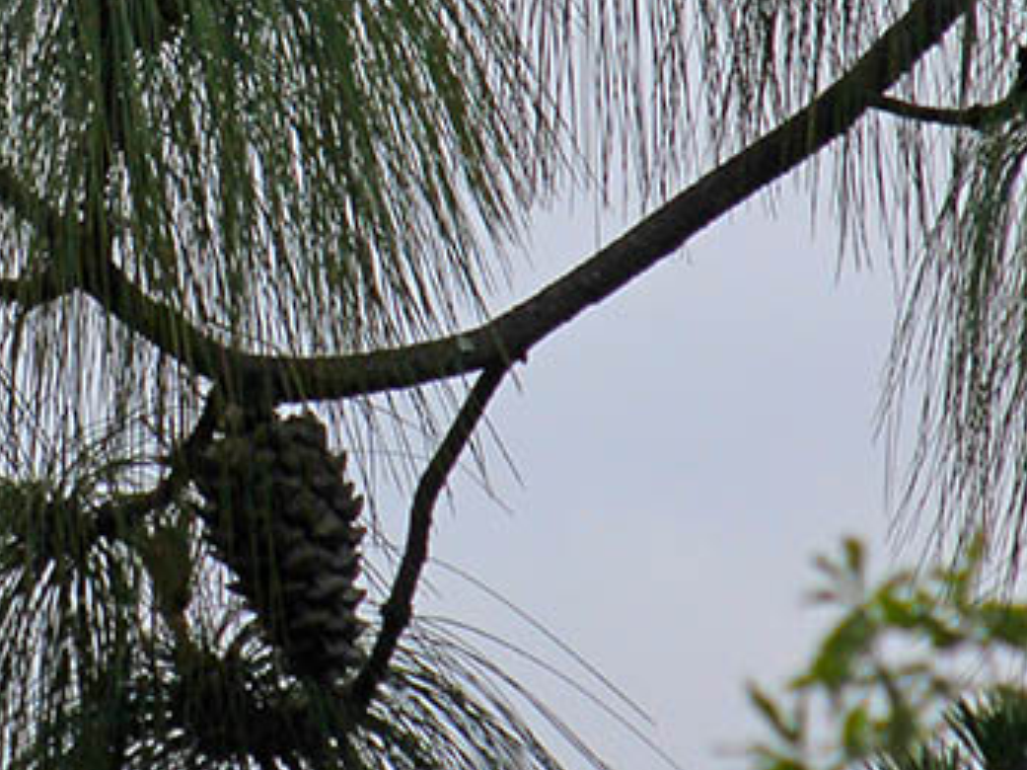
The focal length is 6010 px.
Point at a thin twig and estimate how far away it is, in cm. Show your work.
Position in the image: (421, 534)
Edge pixels: (356, 706), (483, 371)
Size in pixels = sqrt((483 - 356)**2 + (706 - 371)**2) = 358 px
Physical size ~ 15.6 cm
Depth = focal length * physical size / size in pixels = 6010 * 15.6 / 358 = 261.9 cm
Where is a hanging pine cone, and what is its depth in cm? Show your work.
Position in the image: (288, 540)
Edge pixels: (258, 422), (330, 676)
Size in pixels = sqrt((330 - 258)**2 + (676 - 422)**2) = 264 px
Physical size ~ 11.7 cm
Depth = focal length * physical size / size in pixels = 6010 * 11.7 / 264 = 266.4 cm
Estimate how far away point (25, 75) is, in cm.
238.7
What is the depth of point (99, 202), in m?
2.388
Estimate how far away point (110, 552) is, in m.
2.656
